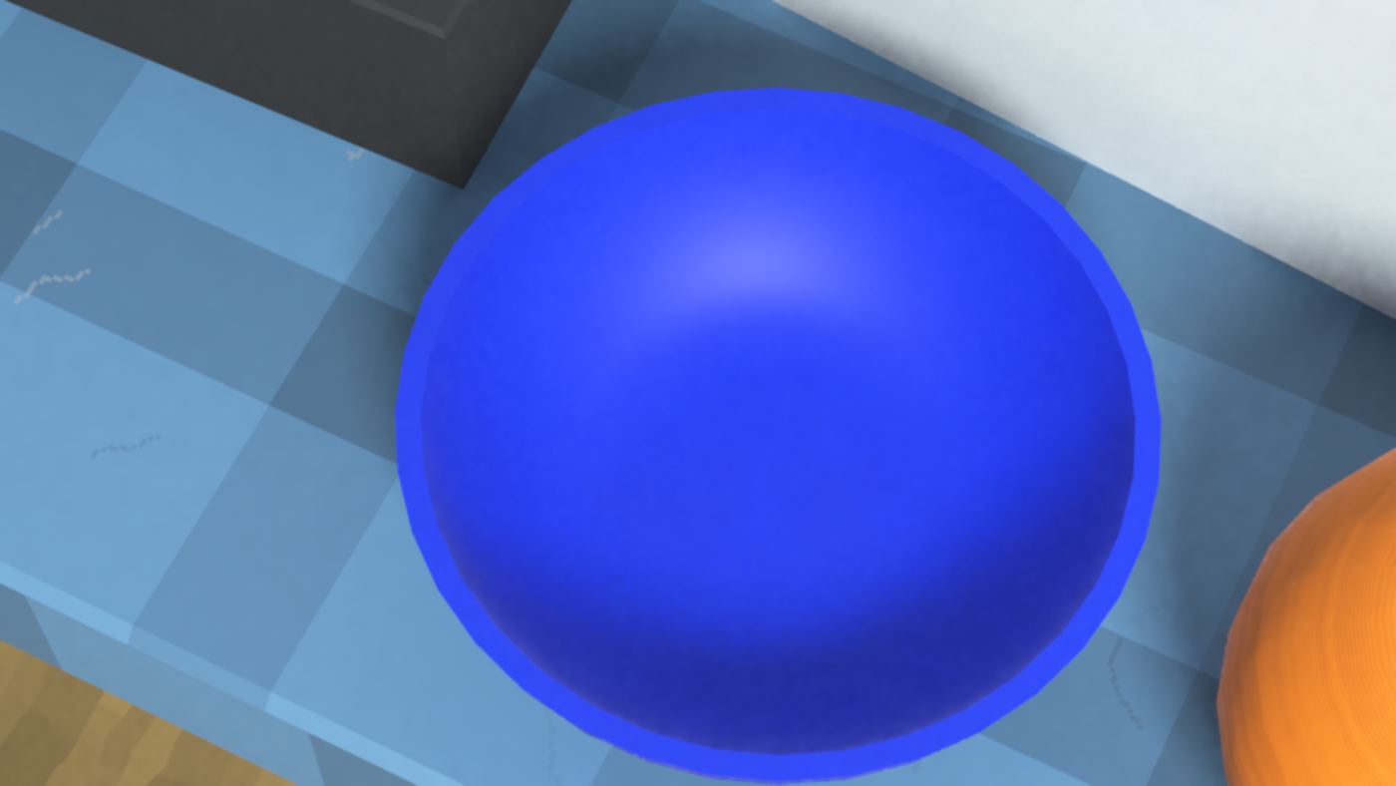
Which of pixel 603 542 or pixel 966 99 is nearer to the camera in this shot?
pixel 603 542

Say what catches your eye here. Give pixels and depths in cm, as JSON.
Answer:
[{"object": "bowl", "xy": [778, 435], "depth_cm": 38.2}]

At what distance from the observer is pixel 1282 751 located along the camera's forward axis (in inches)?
12.77

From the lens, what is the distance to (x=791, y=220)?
0.386m

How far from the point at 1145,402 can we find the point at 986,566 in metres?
0.030

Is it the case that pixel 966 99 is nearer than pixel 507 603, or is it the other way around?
pixel 507 603

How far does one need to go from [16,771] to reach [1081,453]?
0.851 m

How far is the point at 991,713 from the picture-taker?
342 millimetres

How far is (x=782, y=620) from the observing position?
1.219 ft

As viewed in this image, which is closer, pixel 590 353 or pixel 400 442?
pixel 400 442

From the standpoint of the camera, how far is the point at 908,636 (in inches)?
14.56

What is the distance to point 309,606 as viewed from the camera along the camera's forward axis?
376 mm

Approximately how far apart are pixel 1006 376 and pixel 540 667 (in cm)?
7.2

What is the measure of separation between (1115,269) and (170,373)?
0.402ft

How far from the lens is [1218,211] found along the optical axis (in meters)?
0.397

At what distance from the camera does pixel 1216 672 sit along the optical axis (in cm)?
37.3

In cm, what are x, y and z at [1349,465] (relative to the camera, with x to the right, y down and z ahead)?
(8.2, 0.9, 38.6)

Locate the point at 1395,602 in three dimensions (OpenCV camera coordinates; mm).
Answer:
(73, 22, 318)
